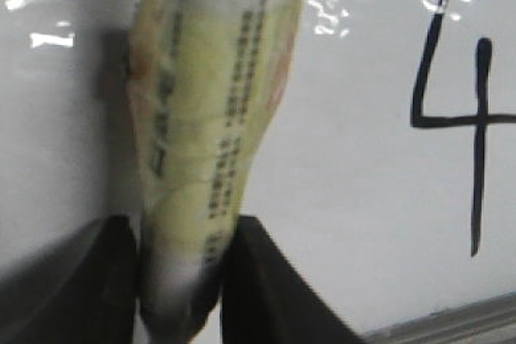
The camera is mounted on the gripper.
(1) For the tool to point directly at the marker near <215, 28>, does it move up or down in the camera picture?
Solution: Up.
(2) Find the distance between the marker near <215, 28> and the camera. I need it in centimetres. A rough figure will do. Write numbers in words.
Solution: Nine centimetres.
